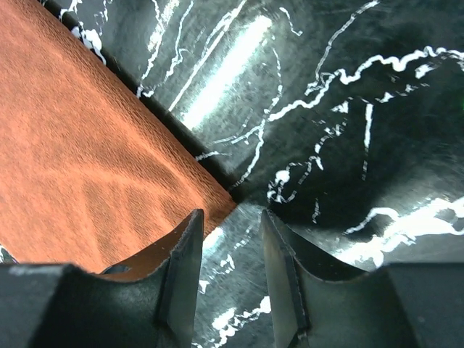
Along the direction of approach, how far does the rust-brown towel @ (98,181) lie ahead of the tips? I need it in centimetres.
4.4 cm
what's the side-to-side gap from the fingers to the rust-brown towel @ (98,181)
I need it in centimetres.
left 9.3 cm
